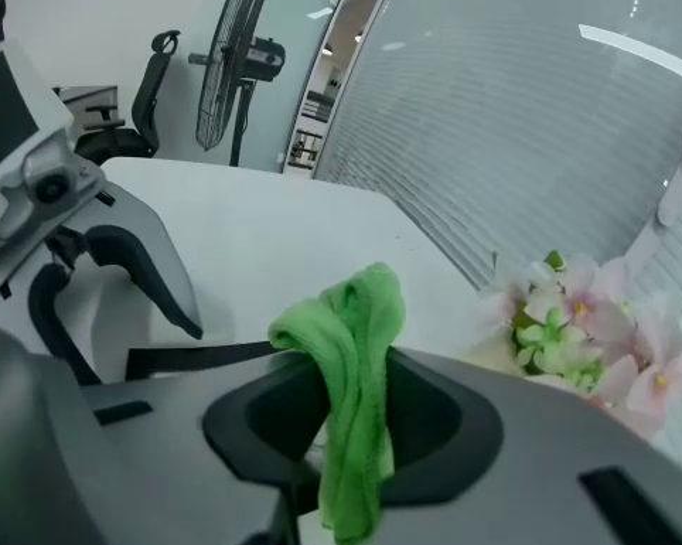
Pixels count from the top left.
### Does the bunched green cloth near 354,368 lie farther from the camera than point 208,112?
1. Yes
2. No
2

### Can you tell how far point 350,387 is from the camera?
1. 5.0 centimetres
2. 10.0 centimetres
2

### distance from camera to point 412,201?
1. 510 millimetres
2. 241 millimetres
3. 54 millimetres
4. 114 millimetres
1

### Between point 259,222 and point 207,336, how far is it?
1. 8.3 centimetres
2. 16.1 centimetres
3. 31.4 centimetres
2

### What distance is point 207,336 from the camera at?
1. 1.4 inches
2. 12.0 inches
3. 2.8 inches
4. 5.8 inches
4

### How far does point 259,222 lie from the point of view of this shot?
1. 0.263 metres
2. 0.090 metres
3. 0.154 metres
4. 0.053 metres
1

